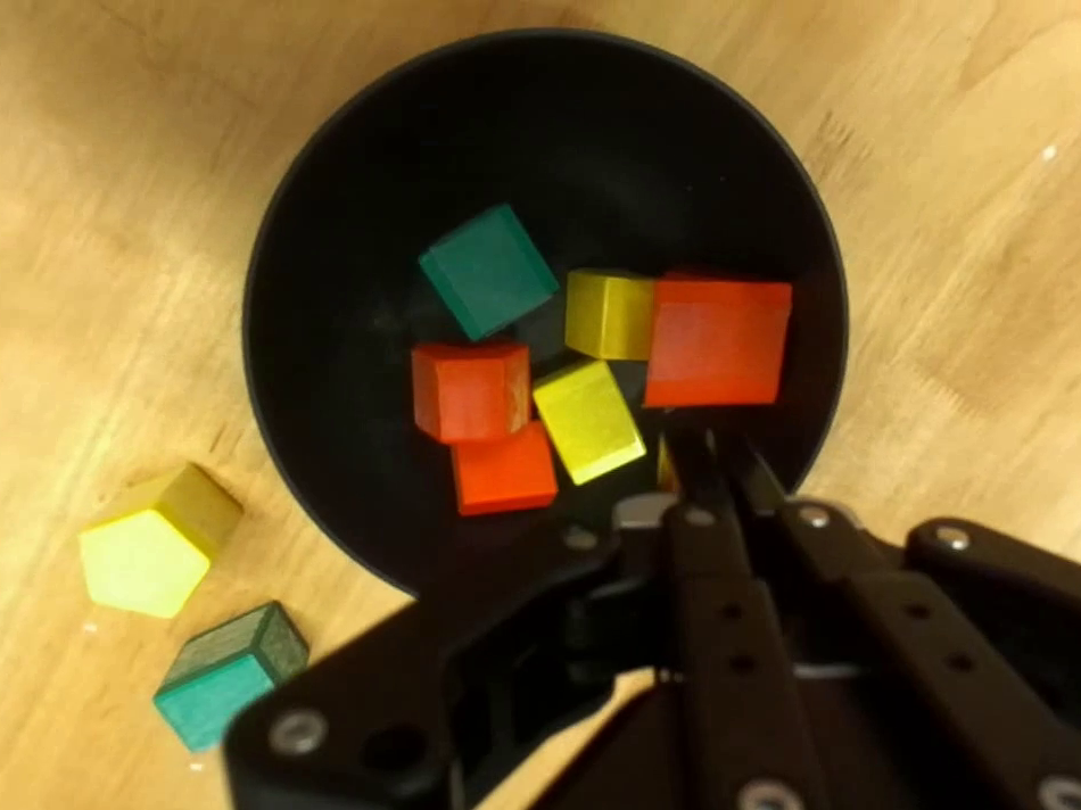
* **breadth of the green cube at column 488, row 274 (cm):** 3.4
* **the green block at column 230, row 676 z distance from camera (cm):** 28.8
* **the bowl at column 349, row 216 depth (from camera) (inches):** 9.9
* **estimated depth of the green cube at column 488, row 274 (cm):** 26.1
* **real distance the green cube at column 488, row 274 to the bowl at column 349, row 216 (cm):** 4.5
